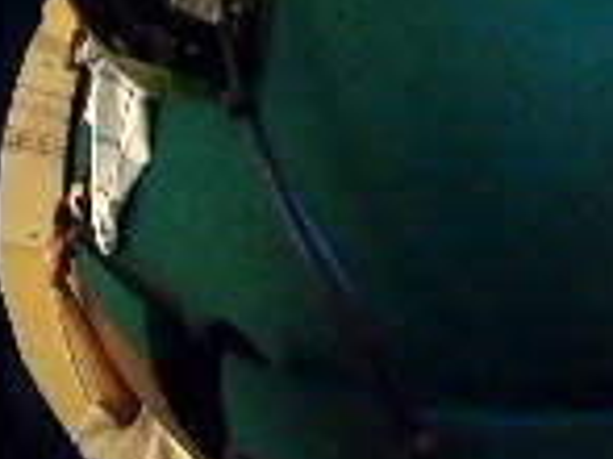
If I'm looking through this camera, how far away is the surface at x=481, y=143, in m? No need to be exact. approximately 0.11 m
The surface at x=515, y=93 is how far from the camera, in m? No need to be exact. approximately 0.10 m
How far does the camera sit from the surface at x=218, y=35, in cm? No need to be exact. approximately 17 cm
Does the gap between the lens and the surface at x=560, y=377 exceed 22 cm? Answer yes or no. no
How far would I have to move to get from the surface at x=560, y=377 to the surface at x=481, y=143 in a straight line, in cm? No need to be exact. approximately 9 cm
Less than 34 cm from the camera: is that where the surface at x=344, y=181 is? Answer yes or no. yes
